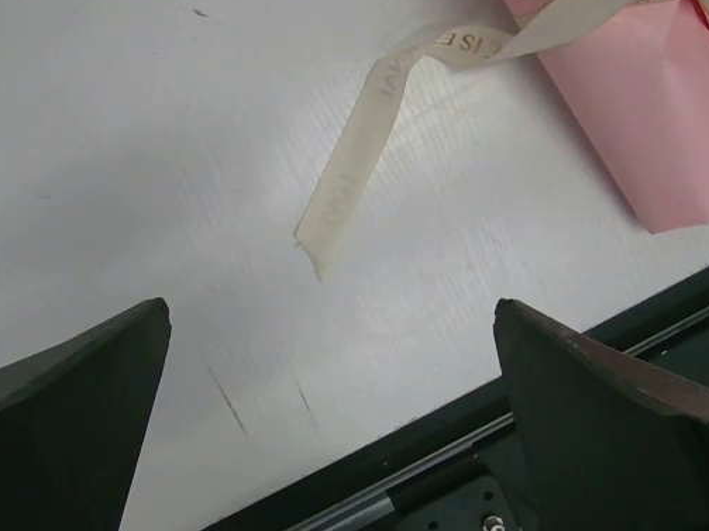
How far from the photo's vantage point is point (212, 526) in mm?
338

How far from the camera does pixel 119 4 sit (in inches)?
10.88

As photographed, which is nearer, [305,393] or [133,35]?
[133,35]

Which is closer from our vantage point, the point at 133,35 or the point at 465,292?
the point at 133,35

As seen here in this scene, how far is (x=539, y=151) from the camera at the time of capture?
33.4cm

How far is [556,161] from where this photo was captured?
33.7cm

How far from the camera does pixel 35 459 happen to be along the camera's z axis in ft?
0.274

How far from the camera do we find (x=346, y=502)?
353mm

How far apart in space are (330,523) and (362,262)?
16.7 centimetres

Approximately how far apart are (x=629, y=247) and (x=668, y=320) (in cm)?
6.2

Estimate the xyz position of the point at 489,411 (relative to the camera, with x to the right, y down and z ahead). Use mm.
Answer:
(87, 94, 362)

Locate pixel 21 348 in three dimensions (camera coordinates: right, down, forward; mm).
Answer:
(-183, 46, 298)

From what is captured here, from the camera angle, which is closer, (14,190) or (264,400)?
(14,190)

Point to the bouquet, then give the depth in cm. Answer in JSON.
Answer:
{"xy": [650, 99], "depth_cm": 28.9}

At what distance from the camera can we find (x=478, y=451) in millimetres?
362

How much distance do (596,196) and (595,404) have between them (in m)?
0.284

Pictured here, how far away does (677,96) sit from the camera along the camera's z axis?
28.6cm

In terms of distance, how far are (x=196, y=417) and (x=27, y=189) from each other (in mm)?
157
